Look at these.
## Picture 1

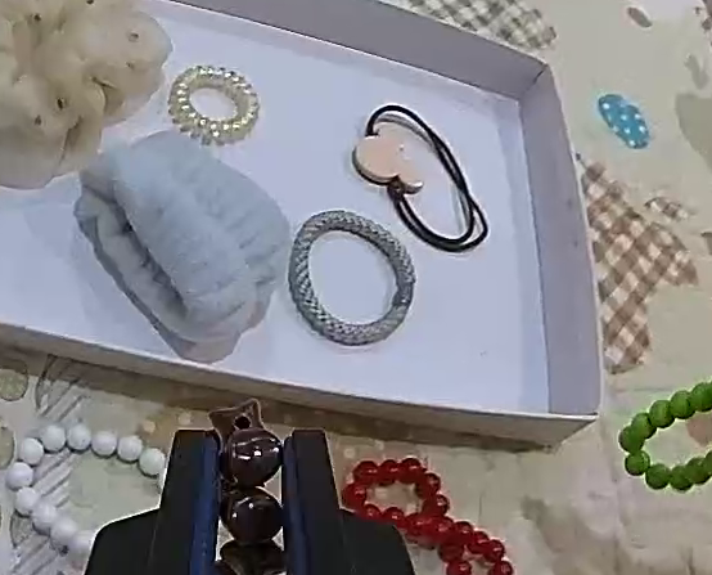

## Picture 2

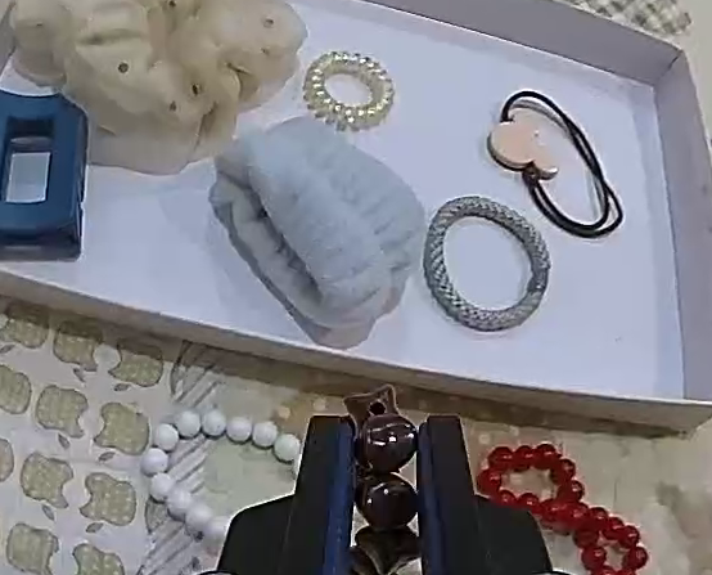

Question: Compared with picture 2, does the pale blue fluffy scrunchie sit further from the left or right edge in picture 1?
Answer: right

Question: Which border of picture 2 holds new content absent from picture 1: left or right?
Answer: left

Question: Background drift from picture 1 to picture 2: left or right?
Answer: right

